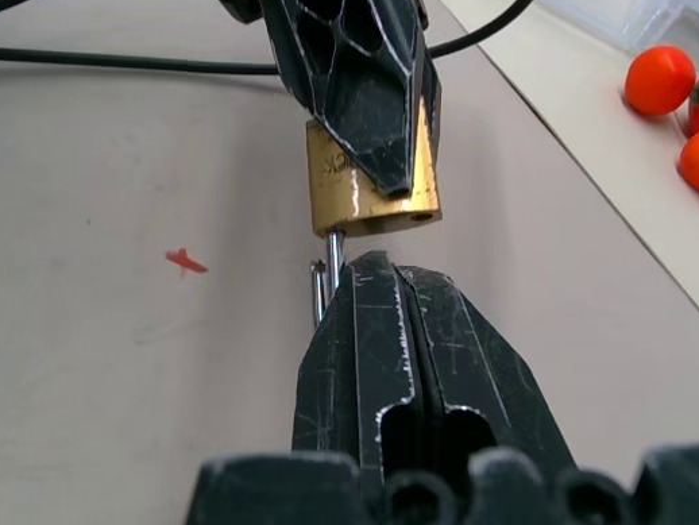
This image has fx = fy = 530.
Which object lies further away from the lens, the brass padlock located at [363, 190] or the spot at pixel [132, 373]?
The spot at pixel [132, 373].
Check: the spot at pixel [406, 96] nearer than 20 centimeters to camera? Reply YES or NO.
YES.
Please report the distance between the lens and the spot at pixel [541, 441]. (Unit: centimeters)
Around 6.0 centimeters.
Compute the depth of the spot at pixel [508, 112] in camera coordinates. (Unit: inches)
Around 12.4 inches.
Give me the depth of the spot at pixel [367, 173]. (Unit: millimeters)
Around 100 millimeters.
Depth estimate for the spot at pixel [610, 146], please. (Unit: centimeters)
Around 32.5 centimeters.
